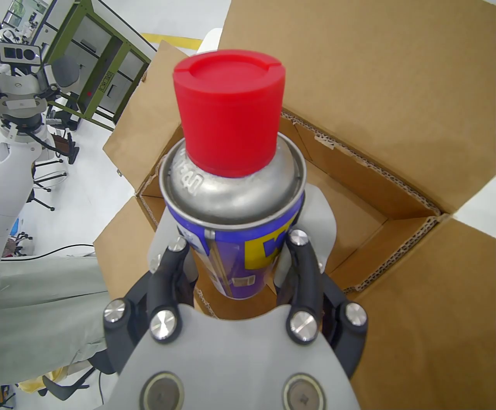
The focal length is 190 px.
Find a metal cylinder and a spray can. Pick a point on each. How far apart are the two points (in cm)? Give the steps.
Metal cylinder: pixel (235, 222), depth ≈ 7.1 cm
Spray can: pixel (233, 181), depth ≈ 6.9 cm
Gap across the image ≈ 1.5 cm
Depth gap = 7.1 − 6.9 = 0.2 cm
Distance = √(gap across the image² + depth gap²) = √(1.5² + 0.2²) = 1.5 cm
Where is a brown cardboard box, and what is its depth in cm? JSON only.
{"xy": [390, 113], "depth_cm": 12.8}
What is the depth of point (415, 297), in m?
0.12
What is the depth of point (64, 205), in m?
2.27
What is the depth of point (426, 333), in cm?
11.6
